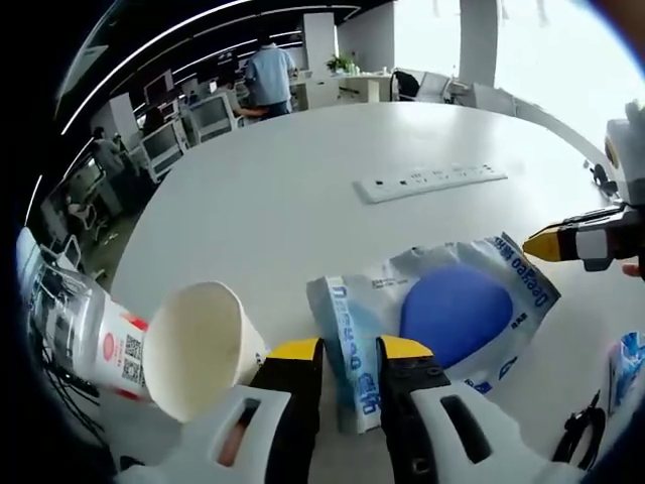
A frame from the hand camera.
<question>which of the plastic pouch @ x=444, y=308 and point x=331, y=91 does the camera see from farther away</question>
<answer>Point x=331, y=91.</answer>
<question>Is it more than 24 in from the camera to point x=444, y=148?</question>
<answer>No.</answer>
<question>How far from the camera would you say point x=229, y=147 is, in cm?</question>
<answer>46.8 cm.</answer>
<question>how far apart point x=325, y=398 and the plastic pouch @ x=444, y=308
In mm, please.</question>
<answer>111 mm.</answer>
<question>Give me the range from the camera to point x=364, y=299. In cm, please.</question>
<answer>15.4 cm.</answer>
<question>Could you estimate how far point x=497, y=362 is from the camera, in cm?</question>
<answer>11.4 cm.</answer>
